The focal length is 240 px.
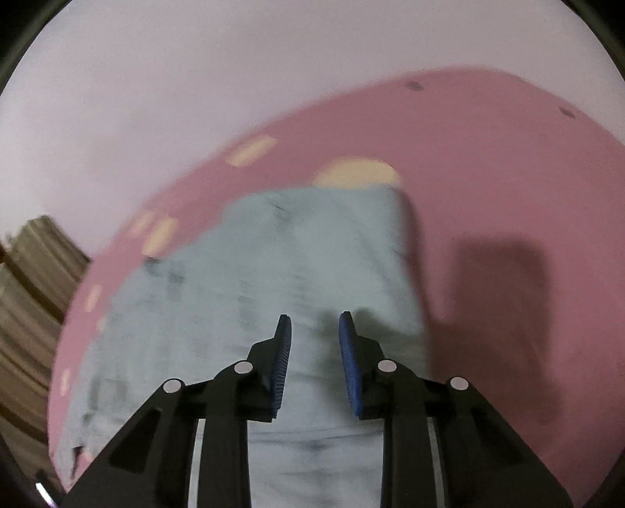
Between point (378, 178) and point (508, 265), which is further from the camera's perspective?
point (378, 178)

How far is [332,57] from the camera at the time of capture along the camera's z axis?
47.5cm

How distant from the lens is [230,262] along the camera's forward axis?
0.836ft

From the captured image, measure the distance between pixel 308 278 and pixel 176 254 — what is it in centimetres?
23.4

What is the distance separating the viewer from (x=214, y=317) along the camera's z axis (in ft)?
0.707

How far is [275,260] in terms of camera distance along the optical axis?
0.752 feet

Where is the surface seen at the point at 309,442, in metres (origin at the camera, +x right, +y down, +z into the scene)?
(-0.003, 0.111, 0.118)

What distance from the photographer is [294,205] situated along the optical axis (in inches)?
10.39

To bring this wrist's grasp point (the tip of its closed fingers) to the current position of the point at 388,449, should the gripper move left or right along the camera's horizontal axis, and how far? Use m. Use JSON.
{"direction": "right", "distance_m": 0.018}

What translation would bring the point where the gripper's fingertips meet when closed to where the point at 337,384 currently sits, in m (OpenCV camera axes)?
(0.013, 0.042, 0.009)

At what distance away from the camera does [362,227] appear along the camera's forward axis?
0.679 ft

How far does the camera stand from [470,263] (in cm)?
16.2

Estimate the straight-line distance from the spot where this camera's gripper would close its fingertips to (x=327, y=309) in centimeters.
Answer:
4.9

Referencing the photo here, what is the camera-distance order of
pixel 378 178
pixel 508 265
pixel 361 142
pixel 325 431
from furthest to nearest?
pixel 361 142 → pixel 378 178 → pixel 508 265 → pixel 325 431

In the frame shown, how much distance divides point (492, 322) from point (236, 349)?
0.650 feet

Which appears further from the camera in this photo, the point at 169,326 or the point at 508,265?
the point at 169,326

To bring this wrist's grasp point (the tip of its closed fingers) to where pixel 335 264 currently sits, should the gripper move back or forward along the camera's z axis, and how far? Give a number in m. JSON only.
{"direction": "forward", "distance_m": 0.068}

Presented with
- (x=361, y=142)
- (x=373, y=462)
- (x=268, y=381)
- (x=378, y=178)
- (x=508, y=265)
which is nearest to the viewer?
(x=268, y=381)

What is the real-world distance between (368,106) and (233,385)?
1.719ft

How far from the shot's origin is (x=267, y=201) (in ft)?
0.948

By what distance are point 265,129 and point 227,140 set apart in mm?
148

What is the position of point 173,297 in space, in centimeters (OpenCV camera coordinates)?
(-17.8, 4.5, 26.3)

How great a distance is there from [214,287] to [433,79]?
66.3 centimetres

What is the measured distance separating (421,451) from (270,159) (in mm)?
464

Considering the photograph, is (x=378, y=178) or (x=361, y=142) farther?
(x=361, y=142)

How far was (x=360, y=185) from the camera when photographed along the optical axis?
0.890 ft

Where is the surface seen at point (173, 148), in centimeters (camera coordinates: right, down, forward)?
(-44.8, -35.7, 60.6)
